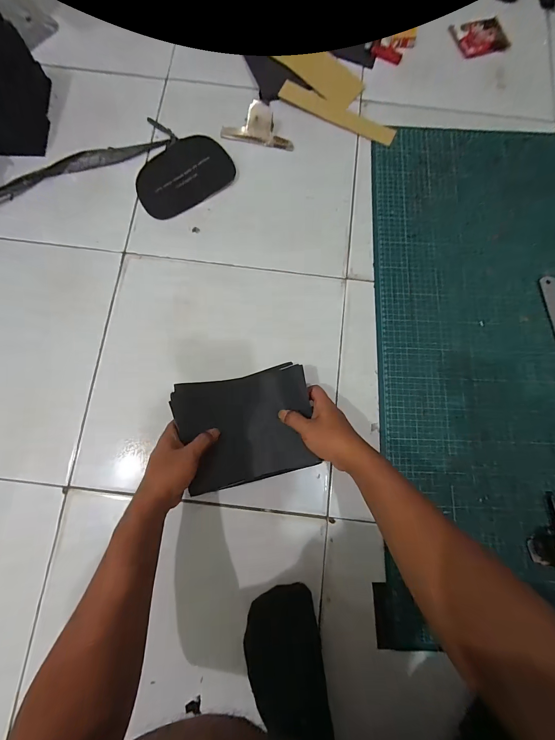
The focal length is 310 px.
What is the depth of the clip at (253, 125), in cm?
58.6
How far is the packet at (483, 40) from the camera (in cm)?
65.5
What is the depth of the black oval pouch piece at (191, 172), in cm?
57.8
